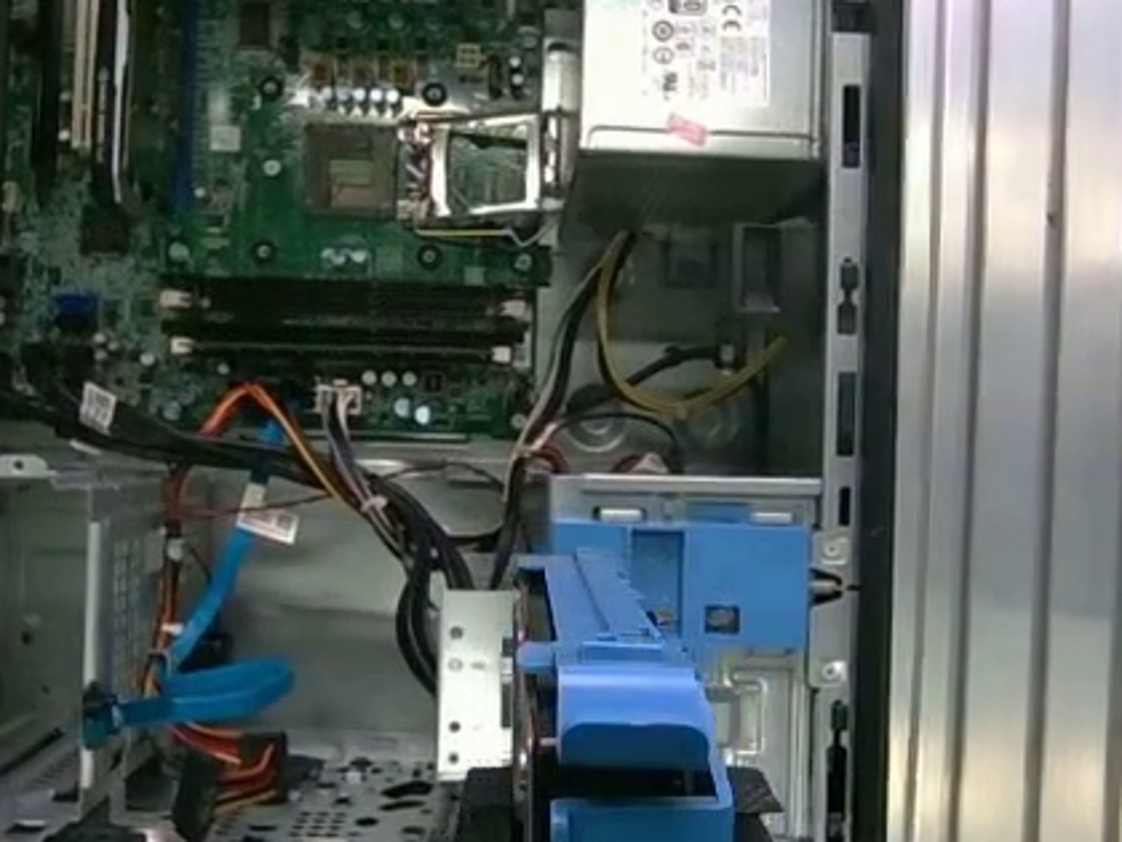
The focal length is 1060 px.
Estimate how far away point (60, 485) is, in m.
0.340
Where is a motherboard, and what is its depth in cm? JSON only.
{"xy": [281, 153], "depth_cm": 48.4}
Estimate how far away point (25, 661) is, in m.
0.485
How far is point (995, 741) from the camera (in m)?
0.510
